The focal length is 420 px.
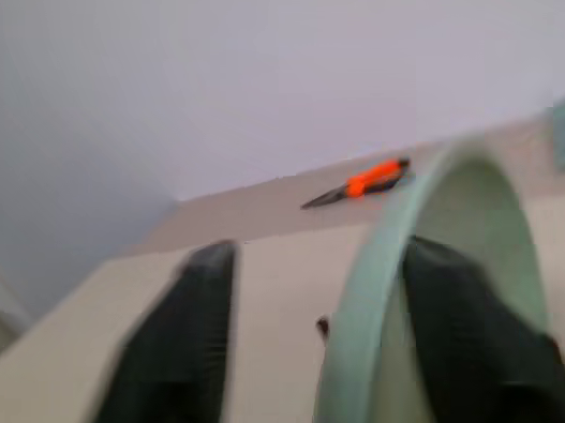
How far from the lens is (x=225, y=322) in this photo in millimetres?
78

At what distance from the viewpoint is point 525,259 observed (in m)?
0.18

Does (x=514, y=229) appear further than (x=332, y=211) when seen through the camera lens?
No

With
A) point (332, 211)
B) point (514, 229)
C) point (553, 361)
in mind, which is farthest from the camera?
point (332, 211)

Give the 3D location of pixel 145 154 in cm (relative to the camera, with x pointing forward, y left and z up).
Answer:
(81.5, 26.5, 11.0)

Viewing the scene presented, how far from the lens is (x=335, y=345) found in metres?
0.09

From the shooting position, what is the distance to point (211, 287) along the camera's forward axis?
0.253 feet

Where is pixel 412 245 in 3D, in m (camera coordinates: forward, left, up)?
(0.090, -0.028, -0.007)

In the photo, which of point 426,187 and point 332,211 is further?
point 332,211

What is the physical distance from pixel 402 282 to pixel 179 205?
0.80 meters

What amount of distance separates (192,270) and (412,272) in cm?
4.4

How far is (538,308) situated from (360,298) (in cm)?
12.5

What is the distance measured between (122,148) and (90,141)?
76 millimetres

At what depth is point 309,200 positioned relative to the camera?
23.72 inches

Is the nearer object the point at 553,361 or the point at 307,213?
the point at 553,361

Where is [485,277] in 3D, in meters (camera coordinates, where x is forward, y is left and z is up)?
(0.078, -0.037, -0.012)

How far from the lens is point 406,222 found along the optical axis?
0.10m

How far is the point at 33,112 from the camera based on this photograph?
2.785ft

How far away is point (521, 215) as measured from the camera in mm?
178

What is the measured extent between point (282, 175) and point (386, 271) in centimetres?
64.3

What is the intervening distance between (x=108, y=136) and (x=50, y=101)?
137 millimetres

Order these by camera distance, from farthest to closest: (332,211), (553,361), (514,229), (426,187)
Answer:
(332,211)
(514,229)
(426,187)
(553,361)

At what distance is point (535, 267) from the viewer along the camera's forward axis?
0.593ft
